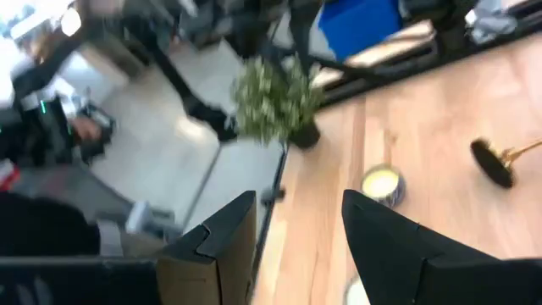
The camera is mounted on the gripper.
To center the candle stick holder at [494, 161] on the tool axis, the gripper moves 0.247 m to the right and 0.063 m down.
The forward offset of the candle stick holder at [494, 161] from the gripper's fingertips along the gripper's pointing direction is 0.197 m.
